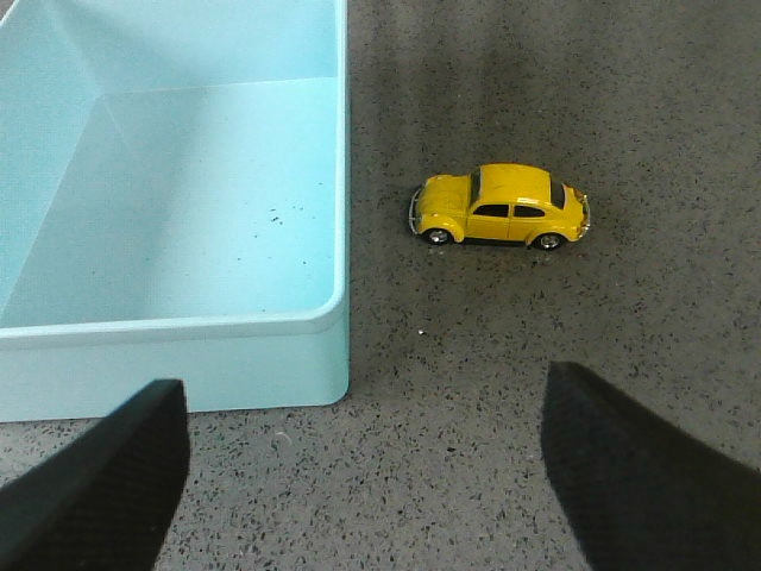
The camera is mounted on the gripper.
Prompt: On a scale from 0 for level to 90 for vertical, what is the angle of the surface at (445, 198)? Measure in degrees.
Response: 3

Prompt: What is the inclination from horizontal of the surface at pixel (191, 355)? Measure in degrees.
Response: 86

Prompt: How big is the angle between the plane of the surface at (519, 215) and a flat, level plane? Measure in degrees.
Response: 87

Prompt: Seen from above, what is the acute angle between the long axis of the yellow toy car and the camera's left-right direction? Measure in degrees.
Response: 11

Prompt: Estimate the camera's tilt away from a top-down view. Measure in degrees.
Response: 36

